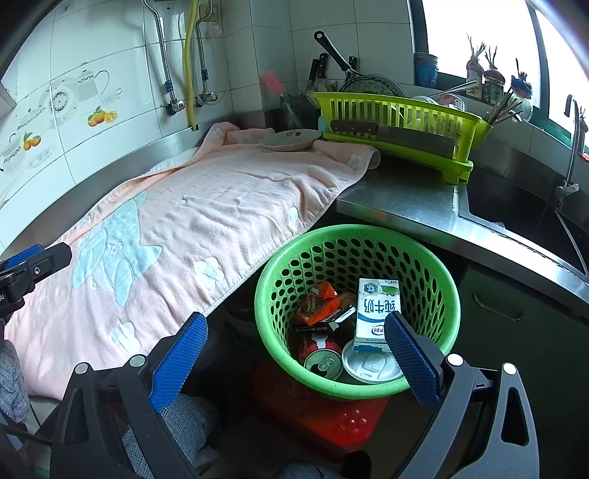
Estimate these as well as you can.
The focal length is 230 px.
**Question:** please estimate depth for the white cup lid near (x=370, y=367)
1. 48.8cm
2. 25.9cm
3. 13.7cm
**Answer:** 2

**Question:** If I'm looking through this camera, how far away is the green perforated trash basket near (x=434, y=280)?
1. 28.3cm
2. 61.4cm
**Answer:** 1

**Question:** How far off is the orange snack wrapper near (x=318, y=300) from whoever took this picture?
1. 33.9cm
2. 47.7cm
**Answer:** 1

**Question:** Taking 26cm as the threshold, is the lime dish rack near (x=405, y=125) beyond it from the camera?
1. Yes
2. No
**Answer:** 1

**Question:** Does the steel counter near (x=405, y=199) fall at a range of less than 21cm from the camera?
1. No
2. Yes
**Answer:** 1

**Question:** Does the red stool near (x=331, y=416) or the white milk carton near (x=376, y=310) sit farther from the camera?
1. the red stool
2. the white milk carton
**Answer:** 1

